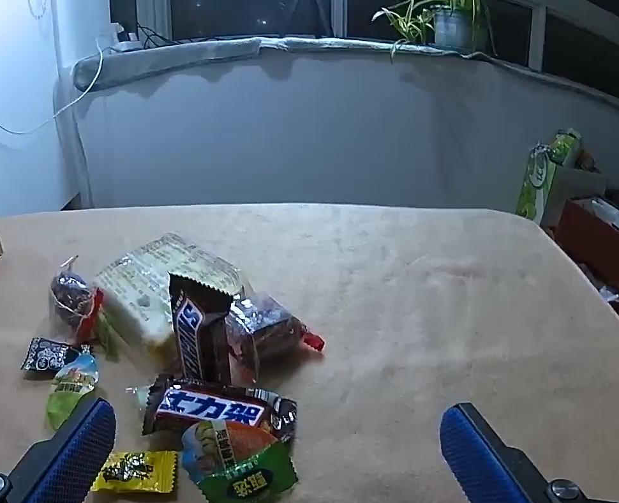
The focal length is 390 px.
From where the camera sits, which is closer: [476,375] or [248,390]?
[248,390]

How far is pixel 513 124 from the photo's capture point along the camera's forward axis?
831 millimetres

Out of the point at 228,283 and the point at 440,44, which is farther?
the point at 440,44

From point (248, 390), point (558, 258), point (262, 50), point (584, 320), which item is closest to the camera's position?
point (248, 390)

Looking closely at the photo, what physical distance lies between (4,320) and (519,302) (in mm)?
457

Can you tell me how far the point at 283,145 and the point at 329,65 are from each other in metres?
0.20

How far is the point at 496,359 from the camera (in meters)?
0.26

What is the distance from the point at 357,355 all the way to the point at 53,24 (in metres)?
0.93

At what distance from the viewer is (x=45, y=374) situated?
219mm

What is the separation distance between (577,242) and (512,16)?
1.24 meters

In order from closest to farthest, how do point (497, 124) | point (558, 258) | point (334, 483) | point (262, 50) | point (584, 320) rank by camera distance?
point (334, 483), point (584, 320), point (558, 258), point (262, 50), point (497, 124)

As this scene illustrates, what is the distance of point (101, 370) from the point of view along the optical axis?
230 millimetres

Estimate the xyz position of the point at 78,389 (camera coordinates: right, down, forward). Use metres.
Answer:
(-0.134, 0.079, 0.191)

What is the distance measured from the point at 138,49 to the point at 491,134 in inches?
33.14

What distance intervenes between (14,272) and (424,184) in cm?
83.4

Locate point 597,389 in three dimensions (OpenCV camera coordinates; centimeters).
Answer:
(22.0, 9.5, 22.3)

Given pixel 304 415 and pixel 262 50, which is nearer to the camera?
pixel 304 415

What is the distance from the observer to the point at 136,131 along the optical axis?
0.80m

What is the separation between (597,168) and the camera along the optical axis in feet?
2.78

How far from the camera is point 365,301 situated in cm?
31.1

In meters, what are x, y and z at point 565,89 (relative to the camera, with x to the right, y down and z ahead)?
(0.648, -0.422, 0.774)

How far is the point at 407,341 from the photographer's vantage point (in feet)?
0.89

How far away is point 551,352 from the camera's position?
10.25 inches
